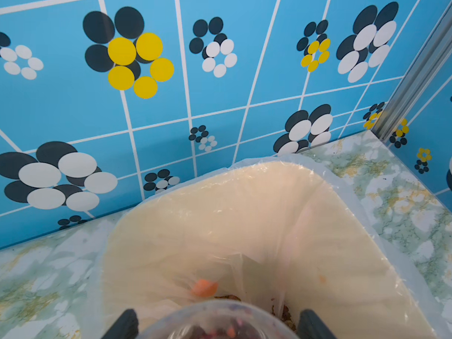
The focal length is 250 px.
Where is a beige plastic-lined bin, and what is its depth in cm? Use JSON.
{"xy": [259, 228], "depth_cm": 29.0}
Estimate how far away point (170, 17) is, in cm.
30.3
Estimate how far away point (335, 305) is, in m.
0.261
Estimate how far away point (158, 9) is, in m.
0.291
